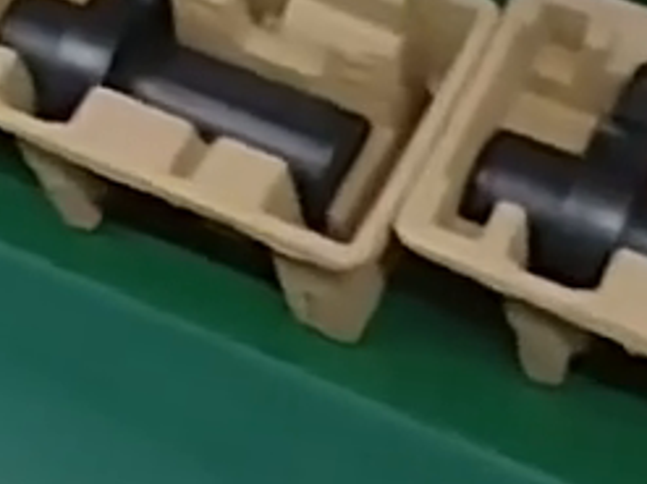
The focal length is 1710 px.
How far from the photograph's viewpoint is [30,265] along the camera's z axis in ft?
3.025

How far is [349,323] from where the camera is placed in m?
0.771

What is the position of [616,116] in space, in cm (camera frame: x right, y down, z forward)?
(12.4, -5.3, 72.6)

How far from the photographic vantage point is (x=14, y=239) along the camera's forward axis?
0.920 m

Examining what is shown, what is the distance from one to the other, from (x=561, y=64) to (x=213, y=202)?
16.7cm

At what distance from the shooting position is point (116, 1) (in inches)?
29.09

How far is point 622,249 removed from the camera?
0.678 metres

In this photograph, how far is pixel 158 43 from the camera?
0.777m

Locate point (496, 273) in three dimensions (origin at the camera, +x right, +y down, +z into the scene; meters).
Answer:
(0.068, 0.012, 0.678)

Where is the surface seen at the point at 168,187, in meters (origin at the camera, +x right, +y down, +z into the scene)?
(-0.064, -0.023, 0.702)

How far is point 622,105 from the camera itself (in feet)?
2.374

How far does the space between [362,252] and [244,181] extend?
2.28 inches

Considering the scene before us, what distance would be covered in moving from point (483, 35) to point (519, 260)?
0.105 metres

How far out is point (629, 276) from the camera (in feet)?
2.199

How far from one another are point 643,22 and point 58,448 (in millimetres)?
405

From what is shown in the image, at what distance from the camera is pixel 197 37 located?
0.775m
